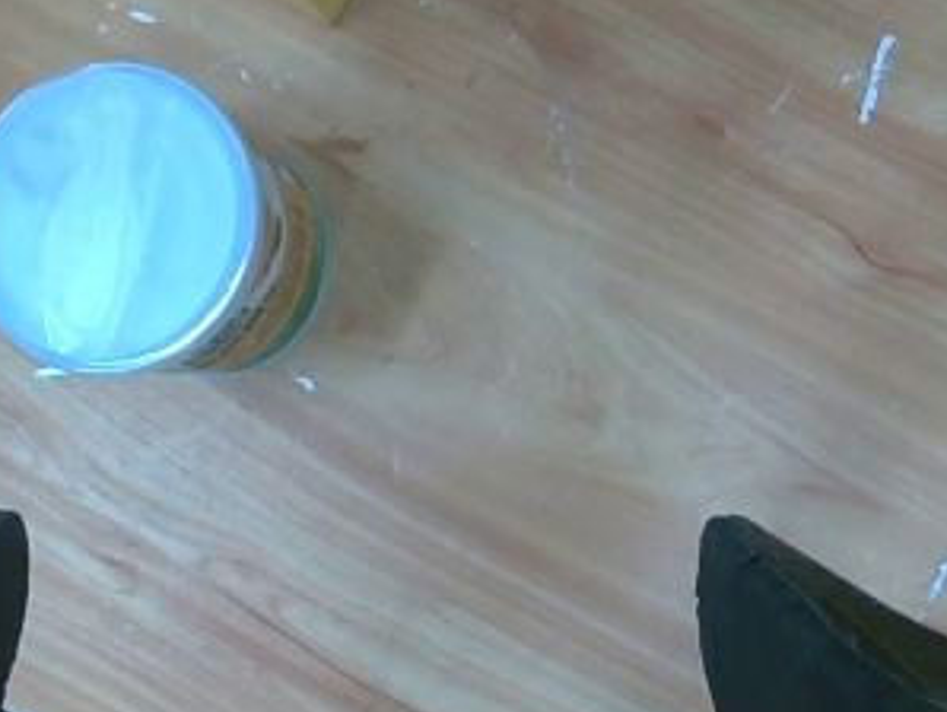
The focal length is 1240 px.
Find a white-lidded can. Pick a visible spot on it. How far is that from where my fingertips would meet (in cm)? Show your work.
Where the fingertips would meet: at (356, 549), depth ≈ 14.9 cm
White-lidded can: at (135, 243), depth ≈ 29.3 cm
Forward = object depth − fingertip depth = 29.3 − 14.9 = 14.4 cm
Right of the fingertips ≈ -5.9 cm
Down from the fingertips ≈ -5.3 cm
Total distance = √(forward² + right² + down²) = √(14.4² + (-5.9)² + (-5.3)²) = 16.4 cm
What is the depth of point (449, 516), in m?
0.369
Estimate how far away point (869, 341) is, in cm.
35.1
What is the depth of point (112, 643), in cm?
38.4
